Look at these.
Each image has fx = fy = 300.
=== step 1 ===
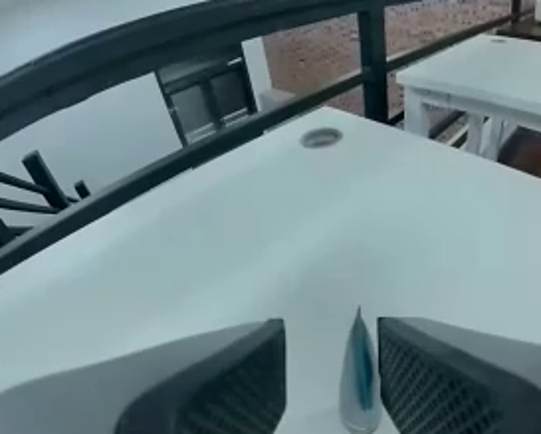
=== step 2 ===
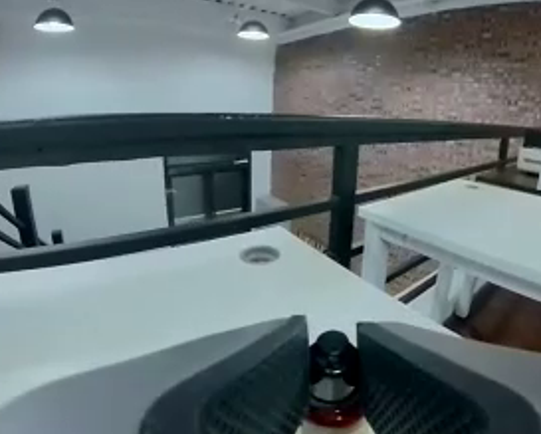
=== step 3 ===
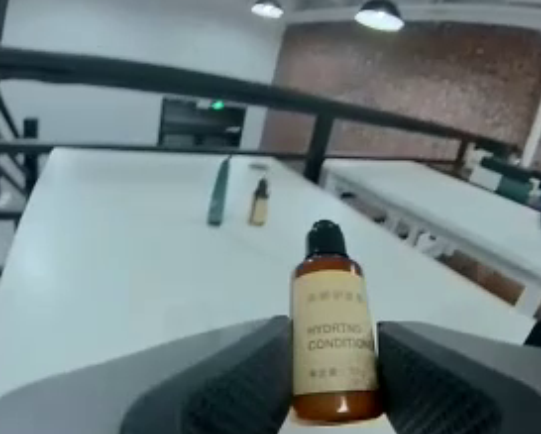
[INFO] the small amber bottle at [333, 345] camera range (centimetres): 10.1
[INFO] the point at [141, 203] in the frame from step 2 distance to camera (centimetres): 548.1
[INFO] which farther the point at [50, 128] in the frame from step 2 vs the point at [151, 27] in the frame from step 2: point at [151, 27] in the frame from step 2
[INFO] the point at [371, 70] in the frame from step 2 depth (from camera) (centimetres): 409.7
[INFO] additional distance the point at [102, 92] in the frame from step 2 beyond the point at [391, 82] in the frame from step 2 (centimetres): 67.4
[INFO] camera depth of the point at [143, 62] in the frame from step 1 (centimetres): 39.5
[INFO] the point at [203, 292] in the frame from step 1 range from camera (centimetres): 28.6
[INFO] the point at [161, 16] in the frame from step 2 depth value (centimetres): 457.1
